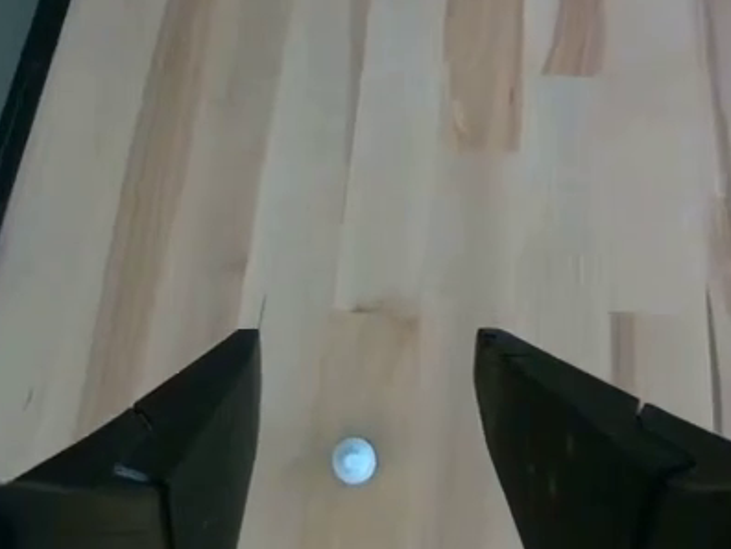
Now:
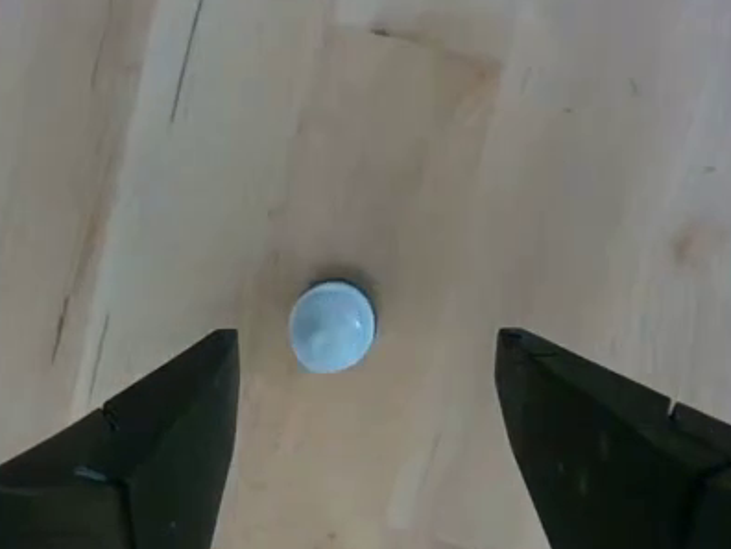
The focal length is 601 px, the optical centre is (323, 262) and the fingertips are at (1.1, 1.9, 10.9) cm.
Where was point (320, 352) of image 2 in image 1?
[348, 469]
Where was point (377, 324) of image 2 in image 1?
[378, 460]
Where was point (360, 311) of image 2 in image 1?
[368, 451]
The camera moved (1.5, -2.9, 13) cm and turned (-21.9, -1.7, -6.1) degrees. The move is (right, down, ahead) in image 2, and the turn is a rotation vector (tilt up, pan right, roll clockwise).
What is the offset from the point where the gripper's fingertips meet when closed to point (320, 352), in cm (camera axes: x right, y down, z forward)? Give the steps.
In image 1: (348, 469)
Lens distortion: small
Corrected for the turn = (348, 469) rotated by (21.9, 1.7, 6.1) degrees = (355, 234)
Disparity in y = 234 - 352 = -118 px
Pixels from centre = 234 - 262 = -28 px
Depth = (focal length · move down - pixels from centre · move ahead) / disparity = (601 · (-2.9) - (-28) · 13) / (-118) = (-1742.9 - (-364)) / (-118) = -1378.9 / (-118) = 11.7 cm
Right of the camera = (x - centre x) · depth / focal length = (320 - 323) · 11.7 / 601 = -0.1 cm
Down from the camera = (y - centre y) · depth / focal length = (352 - 262) · 11.7 / 601 = 1.8 cm
From the fingertips = (right, down, depth) - fingertips = (-0.1, 1.8, 11.7) - (1.1, 1.9, 10.9) = (-1.2, -0.1, 0.8) cm
Between the fingers? maybe
